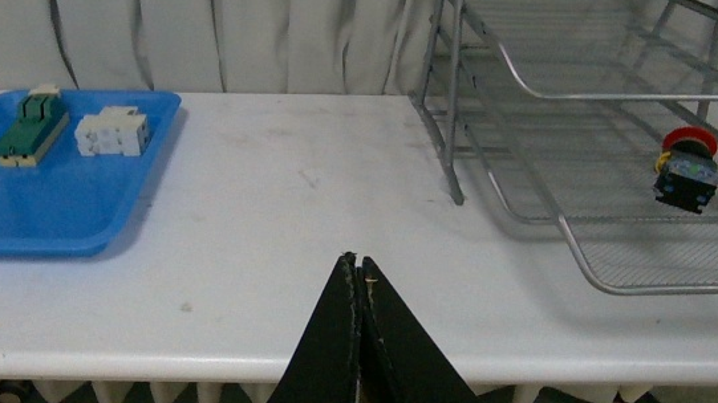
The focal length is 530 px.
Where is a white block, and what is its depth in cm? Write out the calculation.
Position in the image: (110, 131)
Endpoints: (76, 129), (149, 131)
Span in the image = √((149 − 76)² + (131 − 129)²) = 73 px
Real span ≈ 8.5 cm
Distance = focal length × real span / span in the image = 530 × 8.5 / 73 = 61.7 cm
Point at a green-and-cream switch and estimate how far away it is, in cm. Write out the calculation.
Position in the image: (32, 126)
Endpoints: (14, 120), (52, 145)
Span in the image = √((52 − 14)² + (145 − 120)²) = 45 px
Real span ≈ 5.6 cm
Distance = focal length × real span / span in the image = 530 × 5.6 / 45 = 66.0 cm
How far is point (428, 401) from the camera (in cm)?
6.5
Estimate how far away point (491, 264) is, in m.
0.487
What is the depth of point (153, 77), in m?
0.783
